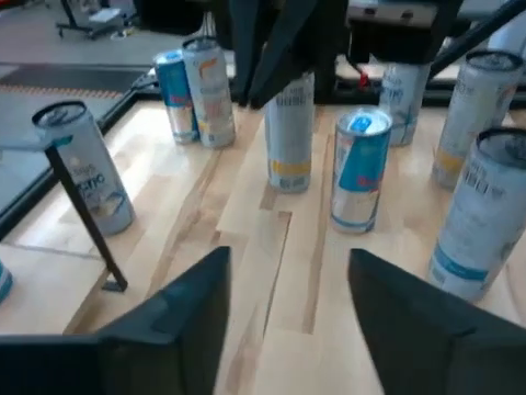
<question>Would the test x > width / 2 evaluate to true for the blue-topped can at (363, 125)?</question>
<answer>yes</answer>
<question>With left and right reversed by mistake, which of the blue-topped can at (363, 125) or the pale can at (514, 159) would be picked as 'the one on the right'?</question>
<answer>the blue-topped can</answer>
